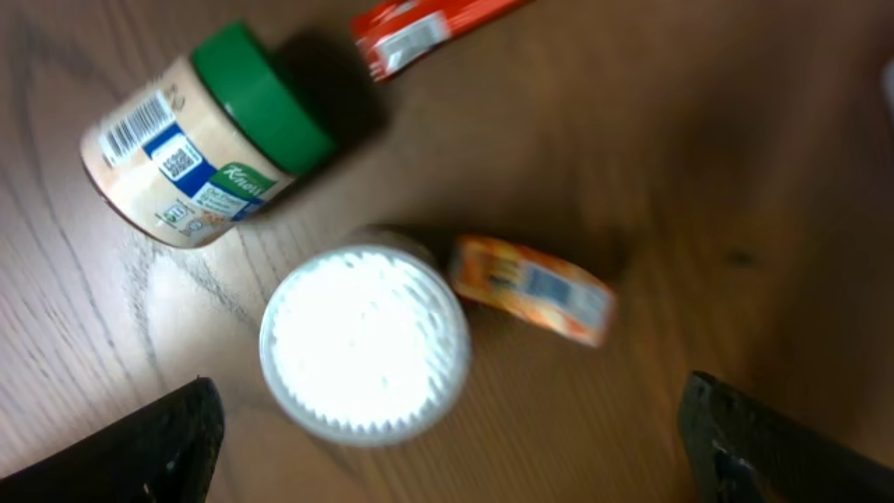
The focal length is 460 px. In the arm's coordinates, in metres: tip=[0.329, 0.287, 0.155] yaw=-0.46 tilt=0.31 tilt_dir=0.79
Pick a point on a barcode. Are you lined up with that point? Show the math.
Barcode: pixel (122, 139)
Going straight down, the gripper lands at: (424, 320)
Gap right in the picture ≈ -0.113 m
Gap up in the picture ≈ 0.067 m
Picture right, in the arm's axes = (cos(yaw), sin(yaw)) = (cos(-0.46), sin(-0.46)) = (0.896, -0.444)
Picture up, in the arm's axes = (-sin(yaw), cos(yaw)) = (0.444, 0.896)
Move = gap right × picture right + gap up × picture up = -0.113 × (0.896, -0.444) + 0.067 × (0.444, 0.896) = (-0.072, 0.110) m
Goal = tip + move = (0.329, 0.287) + (-0.072, 0.110) = (0.257, 0.397) m
Distance to move = √((-0.072)² + 0.110²) = 0.131 m
Lined up (within 0.02 m)? 0.131 ≥ 0.02, so no
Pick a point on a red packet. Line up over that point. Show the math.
Red packet: pixel (405, 27)
Going straight down, the gripper lands at: (424, 320)
Gap right in the picture ≈ -0.004 m
Gap up in the picture ≈ 0.126 m
Picture right, in the arm's axes = (cos(yaw), sin(yaw)) = (cos(-0.46), sin(-0.46)) = (0.896, -0.444)
Picture up, in the arm's axes = (-sin(yaw), cos(yaw)) = (0.444, 0.896)
Move = gap right × picture right + gap up × picture up = -0.004 × (0.896, -0.444) + 0.126 × (0.444, 0.896) = (0.052, 0.115) m
Goal = tip + move = (0.329, 0.287) + (0.052, 0.115) = (0.381, 0.402) m
Distance to move = √(0.052² + 0.115²) = 0.126 m
Already lined up (within 0.02 m)? 0.126 ≥ 0.02, so no
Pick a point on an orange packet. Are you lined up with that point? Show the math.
Orange packet: pixel (507, 277)
Going straight down, the gripper lands at: (424, 320)
Gap right in the picture ≈ 0.040 m
Gap up in the picture ≈ 0.007 m
Picture right, in the arm's axes = (cos(yaw), sin(yaw)) = (cos(-0.46), sin(-0.46)) = (0.896, -0.444)
Picture up, in the arm's axes = (-sin(yaw), cos(yaw)) = (0.444, 0.896)
Move = gap right × picture right + gap up × picture up = 0.040 × (0.896, -0.444) + 0.007 × (0.444, 0.896) = (0.039, -0.011) m
Goal = tip + move = (0.329, 0.287) + (0.039, -0.011) = (0.368, 0.276) m
Distance to move = √(0.039² + (-0.011)²) = 0.041 m
Lined up (within 0.02 m)? 0.041 ≥ 0.02, so no
